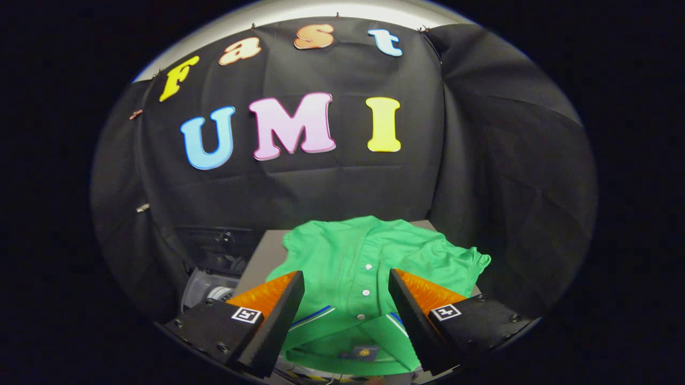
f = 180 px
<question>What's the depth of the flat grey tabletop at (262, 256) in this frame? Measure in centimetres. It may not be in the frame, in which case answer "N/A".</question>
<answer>Maybe 29.9 cm.</answer>
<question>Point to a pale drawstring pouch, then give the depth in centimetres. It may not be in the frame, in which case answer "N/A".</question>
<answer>N/A</answer>
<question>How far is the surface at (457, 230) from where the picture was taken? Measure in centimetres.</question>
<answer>Roughly 76.7 cm from the viewpoint.</answer>
